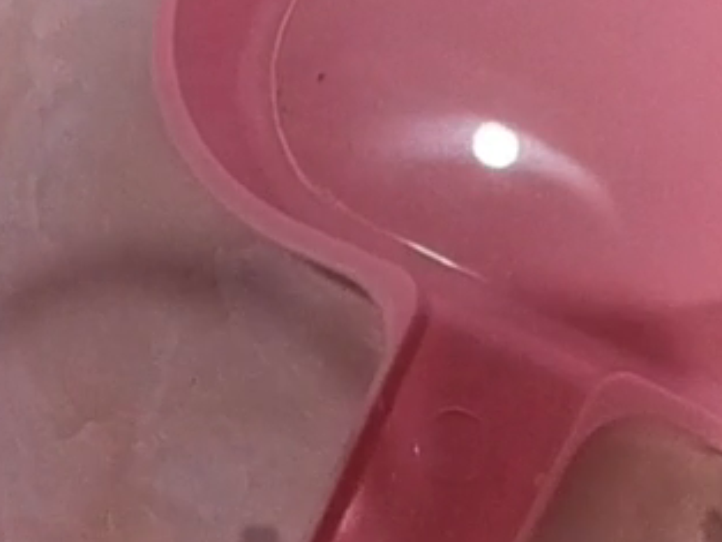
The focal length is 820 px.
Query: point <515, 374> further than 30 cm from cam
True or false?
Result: false
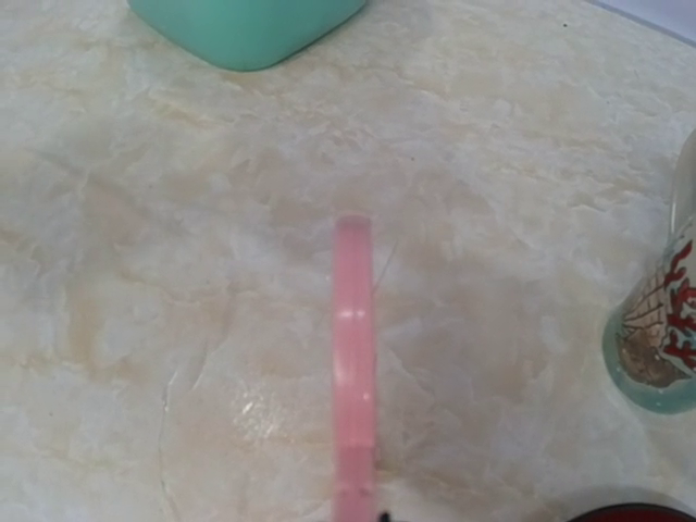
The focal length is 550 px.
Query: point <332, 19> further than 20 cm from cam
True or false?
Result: true
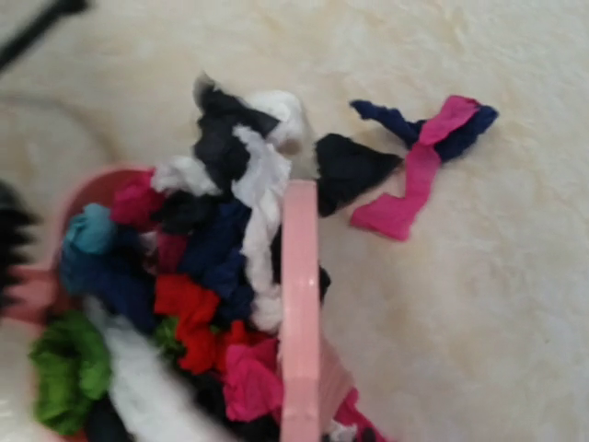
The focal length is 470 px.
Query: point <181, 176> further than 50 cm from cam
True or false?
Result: false
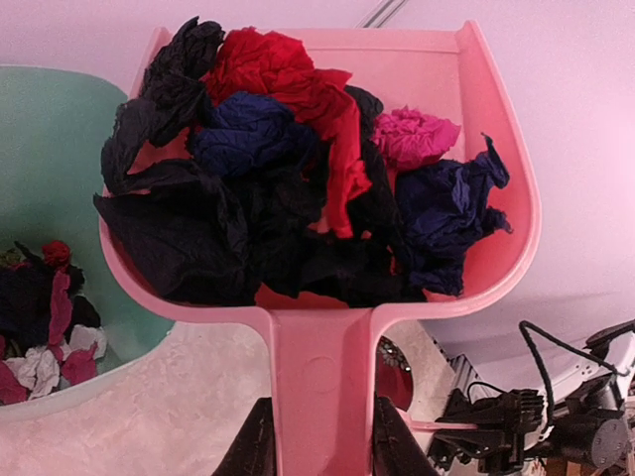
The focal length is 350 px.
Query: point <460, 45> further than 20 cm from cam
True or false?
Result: false
